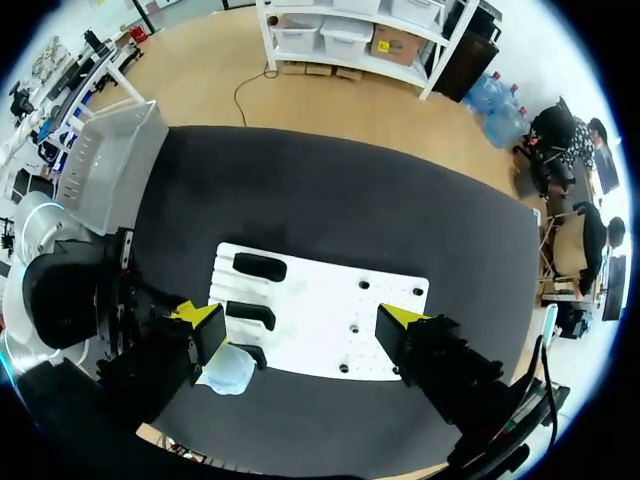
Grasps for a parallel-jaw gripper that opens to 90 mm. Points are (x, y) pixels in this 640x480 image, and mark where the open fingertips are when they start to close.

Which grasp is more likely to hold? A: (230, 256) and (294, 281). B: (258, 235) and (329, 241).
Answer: A

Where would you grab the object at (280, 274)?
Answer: [[258, 285], [266, 247]]

